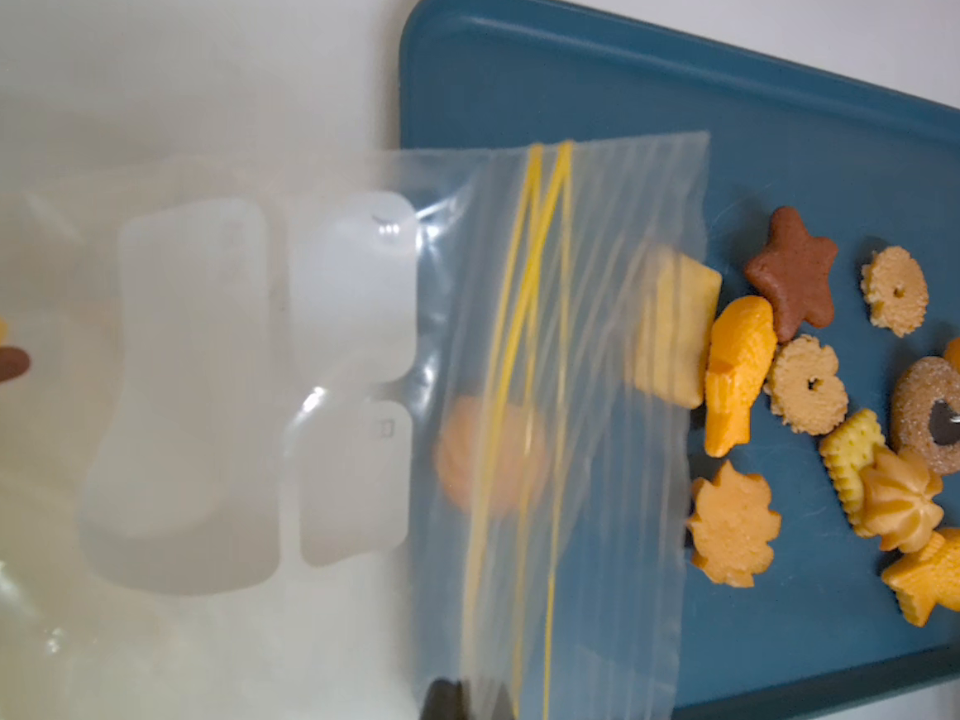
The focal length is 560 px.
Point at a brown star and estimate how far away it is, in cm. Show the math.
Position in the image: (787, 270)
Endpoints: (770, 220), (825, 327)
Span in the image = sqrt((825 - 770)^2 + (327 - 220)^2) = 120 px
Actual span ≈ 5.0 cm
Distance = focal length * actual span / span in the image = 560 * 5.0 / 120 = 23.3 cm
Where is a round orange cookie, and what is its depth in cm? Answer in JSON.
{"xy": [804, 387], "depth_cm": 23.9}
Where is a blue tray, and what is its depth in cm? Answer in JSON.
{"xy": [517, 67], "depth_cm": 21.8}
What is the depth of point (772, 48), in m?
0.271
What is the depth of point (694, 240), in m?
0.234
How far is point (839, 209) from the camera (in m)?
0.270
